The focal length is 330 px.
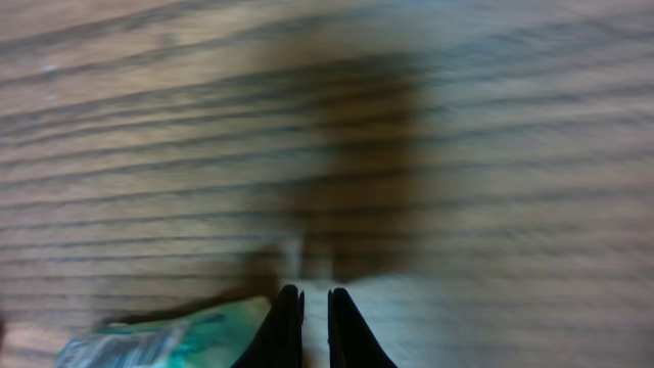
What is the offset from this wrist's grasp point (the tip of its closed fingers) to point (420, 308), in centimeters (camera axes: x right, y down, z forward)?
(3.0, 0.5, 0.9)

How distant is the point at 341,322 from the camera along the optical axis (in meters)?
0.07

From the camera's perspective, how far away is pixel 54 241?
0.12m

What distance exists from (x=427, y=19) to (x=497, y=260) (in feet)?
0.23

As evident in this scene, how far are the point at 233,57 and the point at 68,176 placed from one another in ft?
0.23

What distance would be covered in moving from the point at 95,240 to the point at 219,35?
81 millimetres

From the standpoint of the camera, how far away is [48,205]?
111 millimetres

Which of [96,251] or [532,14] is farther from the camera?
[96,251]

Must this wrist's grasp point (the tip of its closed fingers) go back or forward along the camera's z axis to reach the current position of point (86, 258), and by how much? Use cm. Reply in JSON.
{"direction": "forward", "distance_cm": 2.0}

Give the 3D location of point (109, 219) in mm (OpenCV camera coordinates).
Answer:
(-72, 12, 110)

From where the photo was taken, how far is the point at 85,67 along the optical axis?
0.10 m

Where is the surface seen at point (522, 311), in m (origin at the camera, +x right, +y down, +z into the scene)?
(0.060, 0.039, 0.100)

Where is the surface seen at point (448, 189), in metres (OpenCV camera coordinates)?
(0.035, 0.002, 0.093)

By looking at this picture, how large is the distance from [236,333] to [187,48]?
0.290 ft

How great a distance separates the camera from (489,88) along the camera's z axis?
86 mm

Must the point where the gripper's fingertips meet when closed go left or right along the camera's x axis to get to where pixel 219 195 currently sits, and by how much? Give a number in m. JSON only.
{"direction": "left", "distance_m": 0.032}

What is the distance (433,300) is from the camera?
0.10m

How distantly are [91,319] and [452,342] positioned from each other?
12.8 centimetres

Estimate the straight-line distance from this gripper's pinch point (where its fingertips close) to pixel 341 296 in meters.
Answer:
0.01

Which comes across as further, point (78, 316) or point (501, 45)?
point (78, 316)

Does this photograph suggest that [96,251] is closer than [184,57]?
No

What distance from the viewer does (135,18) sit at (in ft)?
0.30

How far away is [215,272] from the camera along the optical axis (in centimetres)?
11.0

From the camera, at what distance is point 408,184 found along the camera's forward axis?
95mm

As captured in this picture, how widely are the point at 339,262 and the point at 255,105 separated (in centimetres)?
5.3
